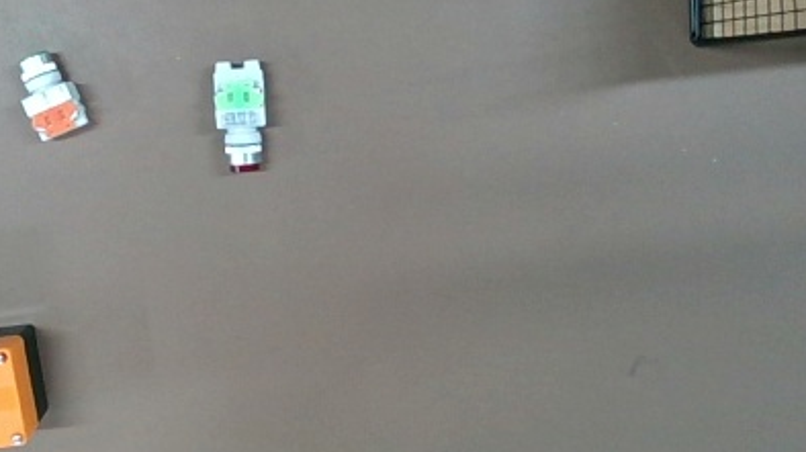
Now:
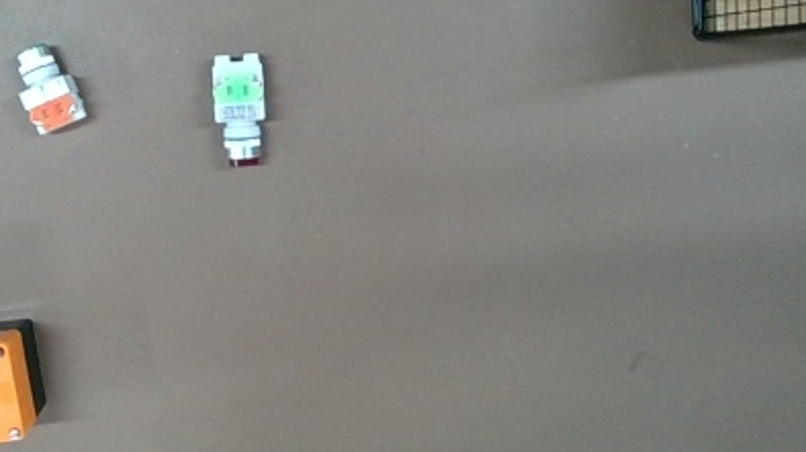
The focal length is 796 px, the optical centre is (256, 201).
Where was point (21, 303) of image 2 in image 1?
[23, 309]
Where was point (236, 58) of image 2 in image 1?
[237, 64]
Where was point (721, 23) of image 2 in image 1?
[718, 29]
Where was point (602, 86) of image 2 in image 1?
[600, 92]
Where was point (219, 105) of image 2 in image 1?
[220, 111]
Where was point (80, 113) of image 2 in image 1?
[82, 119]
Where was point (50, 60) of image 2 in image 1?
[52, 67]
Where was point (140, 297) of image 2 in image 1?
[141, 302]
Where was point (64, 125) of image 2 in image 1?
[66, 132]
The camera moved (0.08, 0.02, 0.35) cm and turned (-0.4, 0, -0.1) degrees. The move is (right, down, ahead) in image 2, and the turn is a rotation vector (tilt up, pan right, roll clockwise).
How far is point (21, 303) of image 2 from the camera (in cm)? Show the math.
In image 1: (23, 309)
Lens distortion: small
With the camera's turn undone = (23, 309) rotated by (0.4, 0, 0.1) degrees = (23, 303)
Parallax in x = 23 − 21 = 2 px, too small to triangulate
Depth by eye ≈ 64.3 cm
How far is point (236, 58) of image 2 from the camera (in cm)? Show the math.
In image 1: (237, 64)
Lens distortion: small
With the camera's turn undone = (237, 64) rotated by (0.4, 0, 0.1) degrees = (237, 58)
Parallax in x = 237 − 236 = 1 px, too small to triangulate
Depth by eye ≈ 58.8 cm
